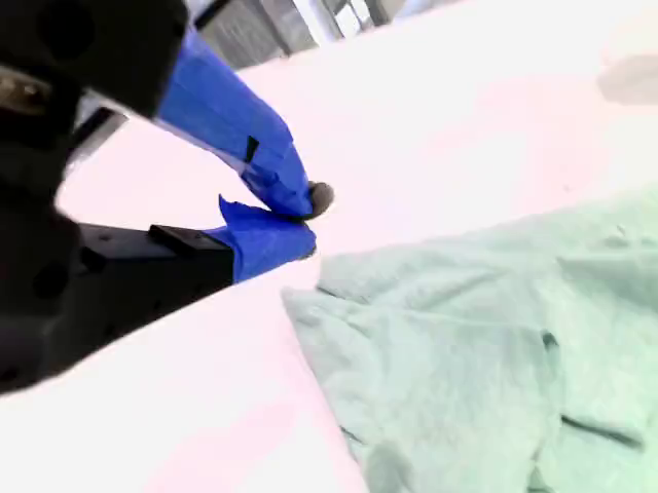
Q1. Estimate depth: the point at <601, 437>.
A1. Its depth is about 14.8 cm.

